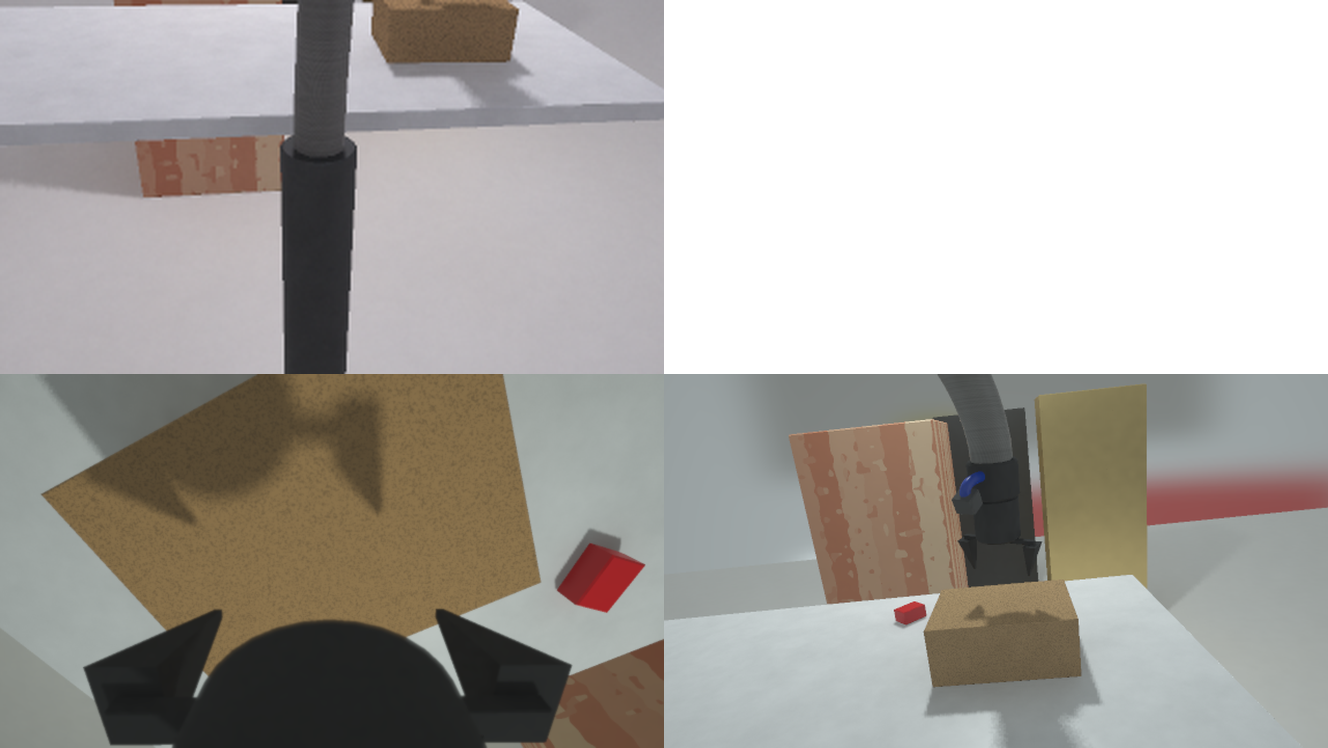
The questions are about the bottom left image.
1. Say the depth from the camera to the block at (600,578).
Estimated at 10.8 in.
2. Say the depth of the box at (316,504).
Estimated at 6.4 in.
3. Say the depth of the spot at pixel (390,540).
Estimated at 6.9 in.
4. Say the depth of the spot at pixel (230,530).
Estimated at 6.5 in.
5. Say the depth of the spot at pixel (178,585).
Estimated at 7.0 in.
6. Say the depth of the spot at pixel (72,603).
Estimated at 10.9 in.
